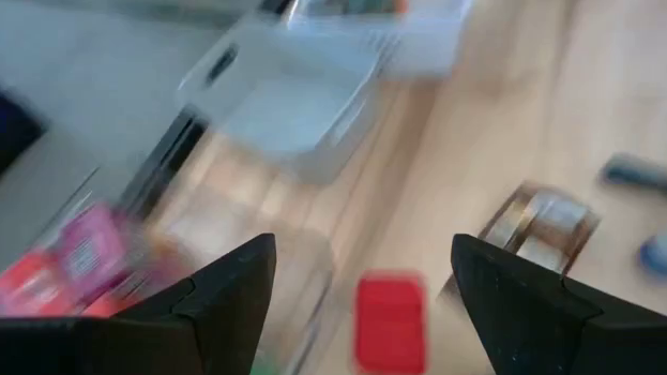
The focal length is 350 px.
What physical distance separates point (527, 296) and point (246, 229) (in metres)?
0.331

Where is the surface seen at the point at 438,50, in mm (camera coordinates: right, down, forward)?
(107, -140, 354)

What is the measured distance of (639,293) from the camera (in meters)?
0.270

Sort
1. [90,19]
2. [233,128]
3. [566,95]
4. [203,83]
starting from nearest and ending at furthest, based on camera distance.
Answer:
[566,95], [203,83], [233,128], [90,19]

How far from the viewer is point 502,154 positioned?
35.0 cm

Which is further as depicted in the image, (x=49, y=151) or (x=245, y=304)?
(x=49, y=151)

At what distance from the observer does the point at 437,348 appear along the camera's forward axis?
28.2cm

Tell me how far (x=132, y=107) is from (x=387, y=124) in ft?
6.326

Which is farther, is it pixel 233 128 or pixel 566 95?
pixel 233 128

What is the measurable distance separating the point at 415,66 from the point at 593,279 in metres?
0.261

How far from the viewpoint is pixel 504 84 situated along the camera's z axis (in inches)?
15.32

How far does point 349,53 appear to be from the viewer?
14.38 inches

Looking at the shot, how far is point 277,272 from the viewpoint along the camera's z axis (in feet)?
1.120

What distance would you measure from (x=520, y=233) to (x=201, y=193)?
338mm

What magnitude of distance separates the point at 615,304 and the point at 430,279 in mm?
257

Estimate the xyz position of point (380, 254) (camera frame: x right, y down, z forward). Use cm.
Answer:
(4.5, 6.4, 32.9)

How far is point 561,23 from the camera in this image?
41.3 cm

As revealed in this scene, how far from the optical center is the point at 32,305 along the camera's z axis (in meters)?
0.239

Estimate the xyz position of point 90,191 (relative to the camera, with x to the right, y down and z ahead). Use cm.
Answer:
(-117.0, 1.8, 165.7)

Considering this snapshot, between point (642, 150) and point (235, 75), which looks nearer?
point (642, 150)

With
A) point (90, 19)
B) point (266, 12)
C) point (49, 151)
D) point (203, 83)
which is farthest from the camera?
point (90, 19)

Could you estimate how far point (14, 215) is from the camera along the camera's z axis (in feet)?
5.512

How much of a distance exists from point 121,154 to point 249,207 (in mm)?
1668
